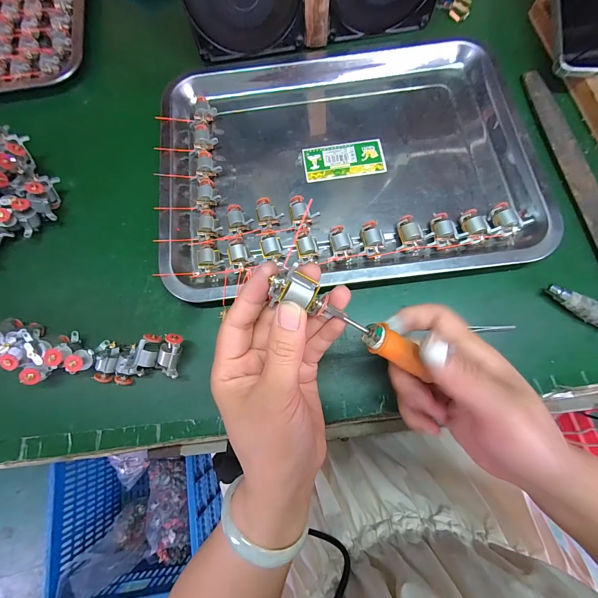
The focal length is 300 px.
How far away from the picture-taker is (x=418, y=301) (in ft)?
0.880

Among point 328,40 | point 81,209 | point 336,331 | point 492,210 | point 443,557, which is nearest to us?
point 336,331

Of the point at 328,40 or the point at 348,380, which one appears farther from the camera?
the point at 328,40

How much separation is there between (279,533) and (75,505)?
2.904 ft

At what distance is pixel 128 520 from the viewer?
868 millimetres

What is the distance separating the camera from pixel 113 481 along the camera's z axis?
904 millimetres

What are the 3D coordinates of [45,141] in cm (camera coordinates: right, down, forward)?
(-27.5, -17.1, 32.6)

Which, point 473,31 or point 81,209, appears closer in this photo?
point 81,209

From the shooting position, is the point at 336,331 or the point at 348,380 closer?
the point at 336,331

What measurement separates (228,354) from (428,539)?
0.255 meters

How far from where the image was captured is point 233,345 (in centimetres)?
17.2

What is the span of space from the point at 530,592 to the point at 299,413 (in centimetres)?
18.1

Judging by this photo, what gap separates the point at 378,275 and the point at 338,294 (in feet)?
0.323

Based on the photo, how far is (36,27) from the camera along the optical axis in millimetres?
367

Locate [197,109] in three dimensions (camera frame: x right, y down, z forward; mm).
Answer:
(-106, -199, 316)

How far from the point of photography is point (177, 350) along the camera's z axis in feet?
0.780

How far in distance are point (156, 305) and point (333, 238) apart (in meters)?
0.172

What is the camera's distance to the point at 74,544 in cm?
73.4

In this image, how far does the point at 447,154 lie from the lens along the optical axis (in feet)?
0.989

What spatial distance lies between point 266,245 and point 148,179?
0.542ft

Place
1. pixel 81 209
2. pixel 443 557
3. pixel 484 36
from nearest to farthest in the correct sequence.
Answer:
pixel 443 557 < pixel 81 209 < pixel 484 36

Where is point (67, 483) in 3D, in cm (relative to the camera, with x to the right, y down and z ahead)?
(-57.3, 45.6, 74.5)

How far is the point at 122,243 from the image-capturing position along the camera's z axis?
0.296m
